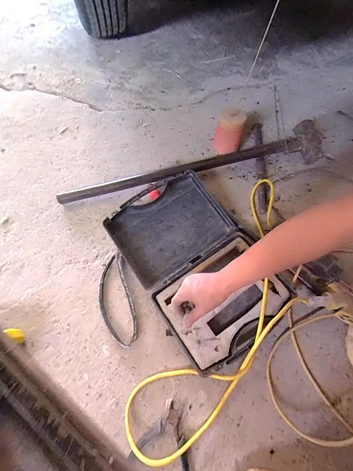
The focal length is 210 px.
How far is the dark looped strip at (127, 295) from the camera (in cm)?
53.8
